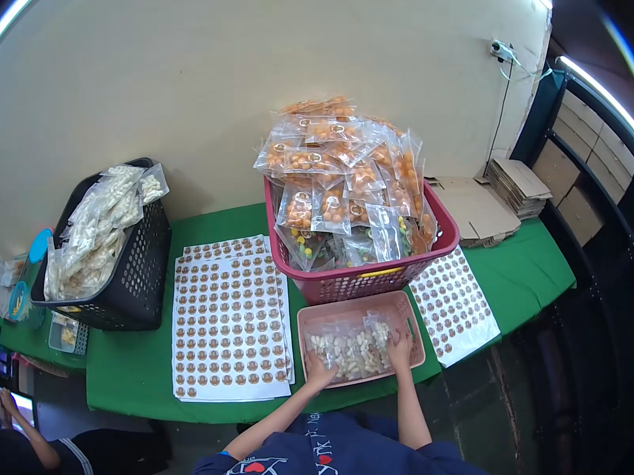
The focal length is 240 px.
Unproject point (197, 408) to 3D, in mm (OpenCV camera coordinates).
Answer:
(-326, 480, 490)

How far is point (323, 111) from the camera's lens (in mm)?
644

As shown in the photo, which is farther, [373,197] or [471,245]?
[471,245]

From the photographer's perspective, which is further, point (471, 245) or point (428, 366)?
point (471, 245)

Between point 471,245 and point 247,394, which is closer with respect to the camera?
point 247,394

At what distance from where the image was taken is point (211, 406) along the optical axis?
498 mm

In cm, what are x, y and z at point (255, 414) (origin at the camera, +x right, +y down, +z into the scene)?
(-15.7, 47.6, 50.9)

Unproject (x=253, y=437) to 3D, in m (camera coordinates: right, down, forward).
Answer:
(-0.105, 0.354, 0.310)

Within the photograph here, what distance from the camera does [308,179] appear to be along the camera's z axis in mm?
635

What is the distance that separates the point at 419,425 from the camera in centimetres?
34.8

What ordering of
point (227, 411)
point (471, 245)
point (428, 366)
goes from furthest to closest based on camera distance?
point (471, 245) > point (428, 366) > point (227, 411)

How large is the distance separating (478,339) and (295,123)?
36.06 inches

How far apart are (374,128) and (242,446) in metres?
0.806

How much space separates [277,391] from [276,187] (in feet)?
1.815

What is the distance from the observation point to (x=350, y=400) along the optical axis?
541 mm

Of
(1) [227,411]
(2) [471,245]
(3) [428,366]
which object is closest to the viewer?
(1) [227,411]

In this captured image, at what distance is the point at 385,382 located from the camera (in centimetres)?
56.4

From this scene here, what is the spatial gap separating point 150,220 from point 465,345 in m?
1.088

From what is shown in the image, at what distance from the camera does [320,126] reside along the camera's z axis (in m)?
0.596

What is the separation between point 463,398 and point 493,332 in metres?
0.903

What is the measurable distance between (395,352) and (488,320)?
0.475m

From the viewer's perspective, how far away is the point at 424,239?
0.575 m

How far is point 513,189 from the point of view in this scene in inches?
36.25
